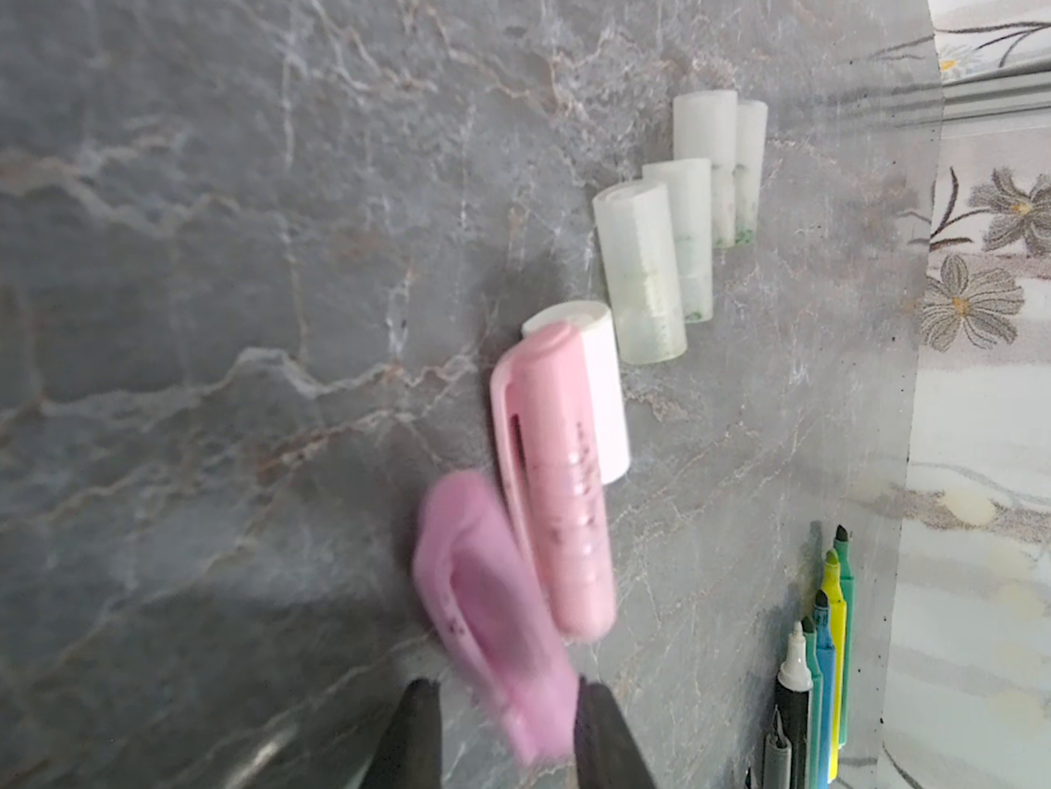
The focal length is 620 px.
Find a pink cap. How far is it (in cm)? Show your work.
Pixel: (552, 480)
Edge pixels: (533, 335), (570, 638)
Span in the image = √((570 − 533)² + (638 − 335)²) = 305 px
Actual span ≈ 5.6 cm
Depth = focal length × actual span ÷ span in the image = 620 × 5.6 ÷ 305 = 11.4 cm
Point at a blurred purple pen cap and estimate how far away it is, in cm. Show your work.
Pixel: (486, 594)
Edge pixels: (444, 646), (544, 599)
Span in the image = √((544 − 444)² + (646 − 599)²) = 110 px
Actual span ≈ 2.0 cm
Depth = focal length × actual span ÷ span in the image = 620 × 2.0 ÷ 110 = 11.3 cm
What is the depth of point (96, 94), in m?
0.061
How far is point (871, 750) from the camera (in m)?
0.559
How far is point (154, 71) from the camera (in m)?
0.065
